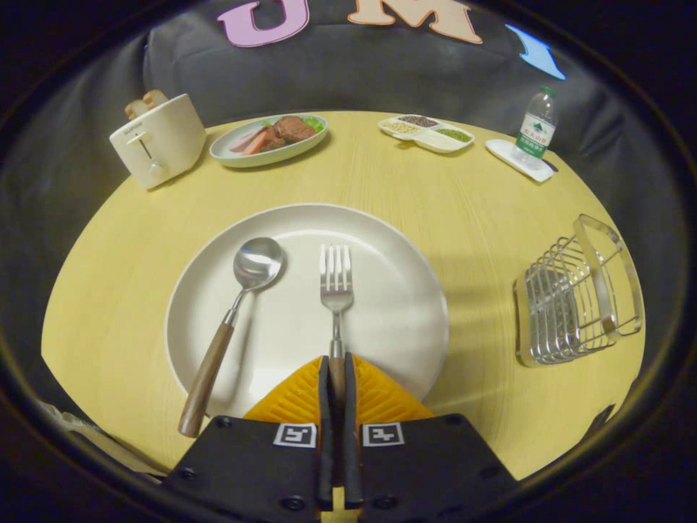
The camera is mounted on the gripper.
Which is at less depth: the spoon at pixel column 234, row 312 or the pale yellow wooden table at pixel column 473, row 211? the spoon
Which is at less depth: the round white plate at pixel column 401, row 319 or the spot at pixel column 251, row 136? the round white plate at pixel column 401, row 319
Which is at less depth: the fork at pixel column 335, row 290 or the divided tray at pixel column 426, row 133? the fork
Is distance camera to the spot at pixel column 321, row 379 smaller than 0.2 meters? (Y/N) Y
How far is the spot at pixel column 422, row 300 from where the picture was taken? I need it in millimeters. approximately 172 millimeters
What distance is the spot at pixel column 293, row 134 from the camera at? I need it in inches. approximately 13 inches
